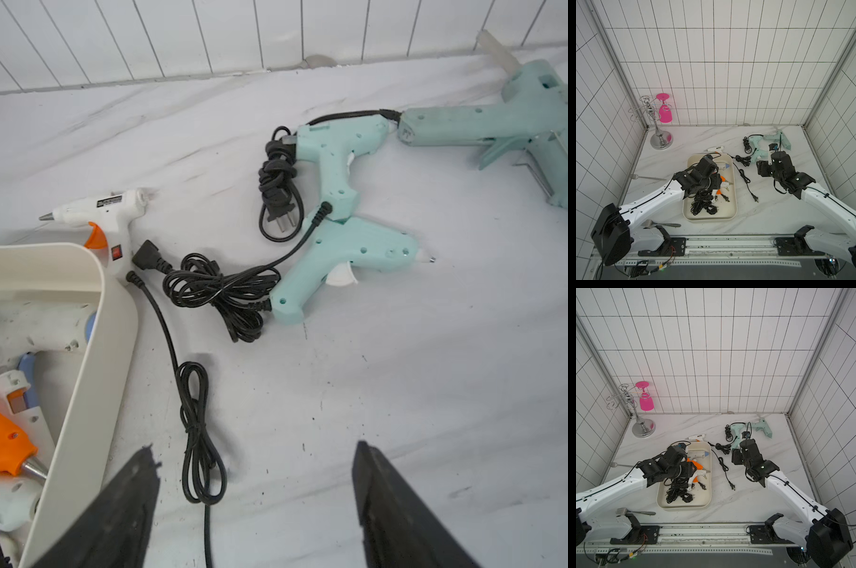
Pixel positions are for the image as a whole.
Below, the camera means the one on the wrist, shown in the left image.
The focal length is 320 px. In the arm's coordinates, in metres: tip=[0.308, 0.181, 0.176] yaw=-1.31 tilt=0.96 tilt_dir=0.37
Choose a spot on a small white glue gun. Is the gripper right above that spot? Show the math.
Small white glue gun: pixel (106, 211)
Going straight down, the gripper lands at: (295, 466)
Gap right in the picture: about -0.193 m
Gap up in the picture: about 0.227 m
Picture right, in the arm's axes = (cos(yaw), sin(yaw)) = (cos(-1.31), sin(-1.31)) = (0.258, -0.966)
Picture up, in the arm's axes = (-sin(yaw), cos(yaw)) = (0.966, 0.258)
Move = gap right * picture right + gap up * picture up = -0.193 * (0.258, -0.966) + 0.227 * (0.966, 0.258) = (0.169, 0.245) m
New position = tip + move = (0.308, 0.181) + (0.169, 0.245) = (0.477, 0.426) m
Length of the move = sqrt(0.169^2 + 0.245^2) = 0.298 m
Lined up (within 0.02 m)? 0.298 >= 0.02, so no
